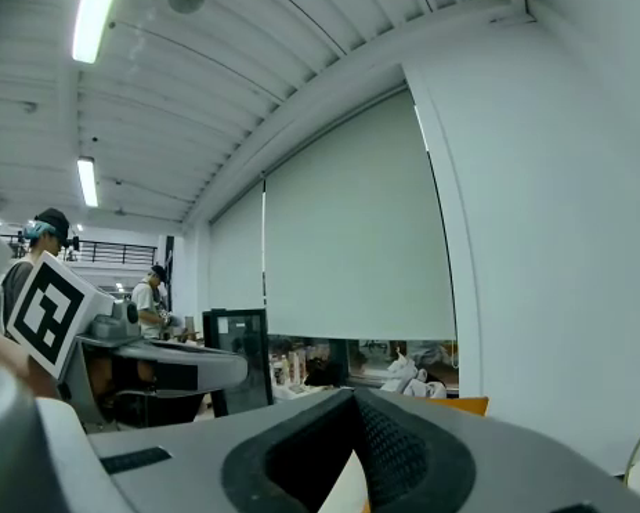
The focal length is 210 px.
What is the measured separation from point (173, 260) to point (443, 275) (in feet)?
18.845

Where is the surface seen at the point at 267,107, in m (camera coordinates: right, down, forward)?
(-0.561, -1.486, 1.919)

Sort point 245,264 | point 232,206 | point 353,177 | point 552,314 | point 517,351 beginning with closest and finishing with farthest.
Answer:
point 552,314, point 517,351, point 353,177, point 245,264, point 232,206

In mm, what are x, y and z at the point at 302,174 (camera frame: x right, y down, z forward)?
(-178, -761, 1948)

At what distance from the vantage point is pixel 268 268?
2.113 metres

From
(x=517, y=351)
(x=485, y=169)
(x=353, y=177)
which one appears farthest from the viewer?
(x=353, y=177)

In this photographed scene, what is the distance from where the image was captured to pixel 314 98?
160.0 centimetres

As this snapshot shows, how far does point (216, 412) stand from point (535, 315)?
6.956 feet

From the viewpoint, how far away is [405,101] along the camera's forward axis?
1295mm

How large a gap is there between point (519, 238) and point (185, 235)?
16.208 ft

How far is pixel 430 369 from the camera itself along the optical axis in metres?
1.166

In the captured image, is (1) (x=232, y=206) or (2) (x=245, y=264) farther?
(1) (x=232, y=206)

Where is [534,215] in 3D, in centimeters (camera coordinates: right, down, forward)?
(84.0, -20.1, 57.9)

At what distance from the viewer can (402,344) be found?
1.282m

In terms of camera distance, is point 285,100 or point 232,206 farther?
point 232,206

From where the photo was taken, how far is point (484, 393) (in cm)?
59.4

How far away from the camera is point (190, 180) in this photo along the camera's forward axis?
2.901m

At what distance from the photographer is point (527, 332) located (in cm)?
53.4

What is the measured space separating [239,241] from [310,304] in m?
1.497

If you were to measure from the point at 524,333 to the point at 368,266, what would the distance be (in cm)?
94.0

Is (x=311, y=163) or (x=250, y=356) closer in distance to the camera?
(x=250, y=356)

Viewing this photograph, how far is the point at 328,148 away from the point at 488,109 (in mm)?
1264

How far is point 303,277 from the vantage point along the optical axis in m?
1.739
